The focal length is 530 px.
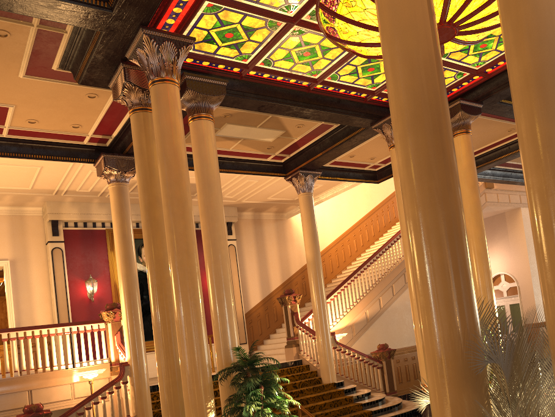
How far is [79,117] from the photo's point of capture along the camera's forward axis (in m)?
9.56

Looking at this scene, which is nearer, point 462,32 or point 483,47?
point 462,32

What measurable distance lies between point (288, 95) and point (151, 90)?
9.45ft

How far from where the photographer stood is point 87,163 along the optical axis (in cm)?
1075

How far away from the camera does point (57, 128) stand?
9913 millimetres

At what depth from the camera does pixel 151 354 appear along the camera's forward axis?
14672mm

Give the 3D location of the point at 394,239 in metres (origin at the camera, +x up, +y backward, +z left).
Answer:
(-0.90, -15.58, -3.48)

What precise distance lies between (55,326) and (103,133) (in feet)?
12.2

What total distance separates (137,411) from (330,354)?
4.45 meters

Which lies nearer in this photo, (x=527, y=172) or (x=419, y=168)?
(x=527, y=172)

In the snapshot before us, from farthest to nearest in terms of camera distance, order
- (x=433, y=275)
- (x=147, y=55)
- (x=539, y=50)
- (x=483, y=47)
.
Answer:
1. (x=483, y=47)
2. (x=147, y=55)
3. (x=433, y=275)
4. (x=539, y=50)

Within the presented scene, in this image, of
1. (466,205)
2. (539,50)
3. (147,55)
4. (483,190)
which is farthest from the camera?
(483,190)

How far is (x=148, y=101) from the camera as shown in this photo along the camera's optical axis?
25.0ft

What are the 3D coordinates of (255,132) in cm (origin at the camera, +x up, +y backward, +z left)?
(146, -1100, 43)

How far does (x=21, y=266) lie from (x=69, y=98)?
6751mm

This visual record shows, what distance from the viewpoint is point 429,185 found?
3.04 meters

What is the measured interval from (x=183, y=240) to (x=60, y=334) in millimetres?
5415

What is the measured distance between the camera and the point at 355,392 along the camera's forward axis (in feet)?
37.7

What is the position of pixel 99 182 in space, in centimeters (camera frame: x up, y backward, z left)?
(56, -1320, 414)

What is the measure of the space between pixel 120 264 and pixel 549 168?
8819mm

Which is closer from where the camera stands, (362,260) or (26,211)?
(26,211)

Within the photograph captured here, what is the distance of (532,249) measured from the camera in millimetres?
19270

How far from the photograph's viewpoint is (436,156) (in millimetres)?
3076
